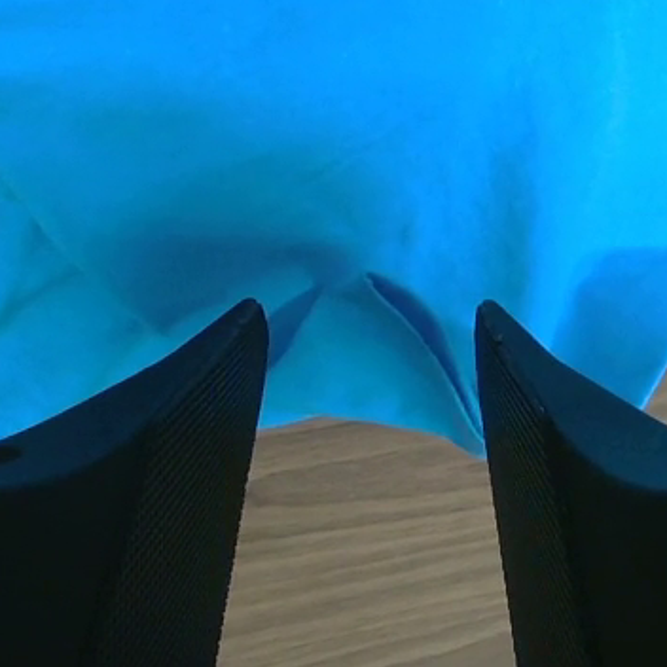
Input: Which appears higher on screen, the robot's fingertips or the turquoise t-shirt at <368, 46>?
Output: the turquoise t-shirt at <368, 46>
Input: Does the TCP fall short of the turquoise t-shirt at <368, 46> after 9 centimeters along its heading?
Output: no
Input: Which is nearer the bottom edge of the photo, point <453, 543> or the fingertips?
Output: point <453, 543>
